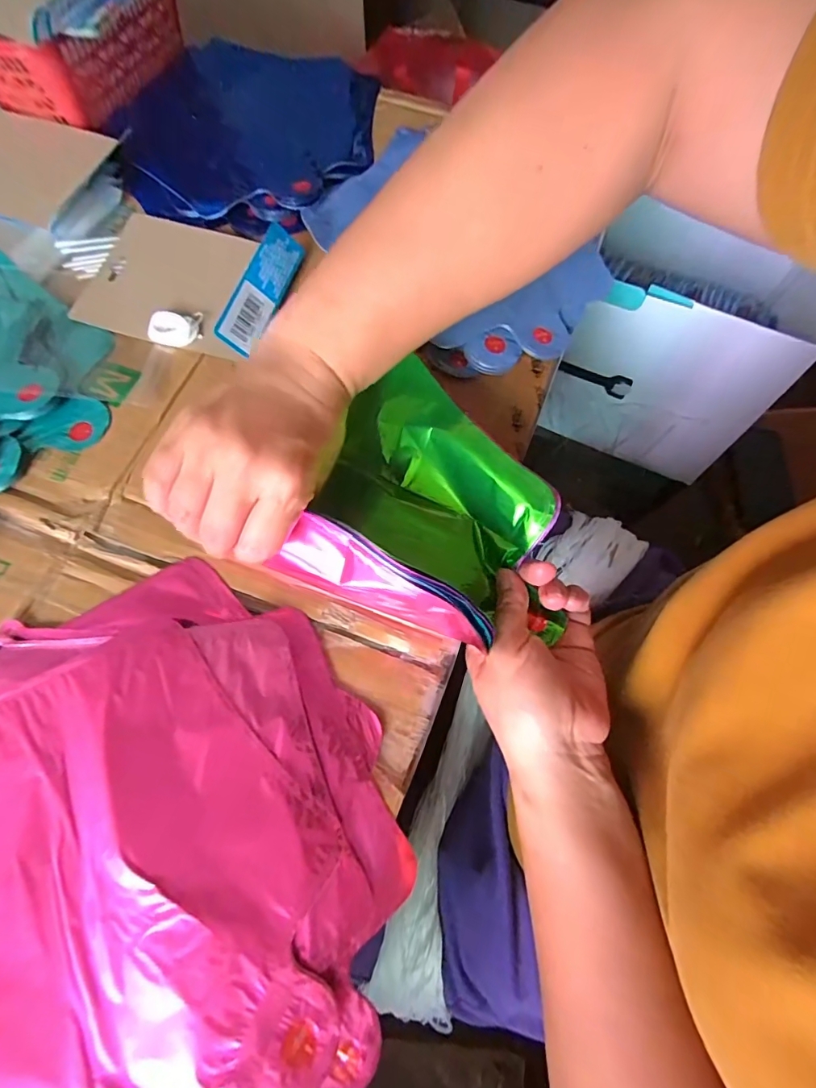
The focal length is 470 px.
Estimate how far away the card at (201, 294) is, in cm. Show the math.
Edge pixels: (71, 317), (302, 248)
True span ≈ 18.2 cm
Span in the image = sqrt((302 - 71)^2 + (317 - 248)^2) = 241 px
Distance from the camera = focal length * true span / span in the image = 470 * 18.2 / 241 = 35.5 cm
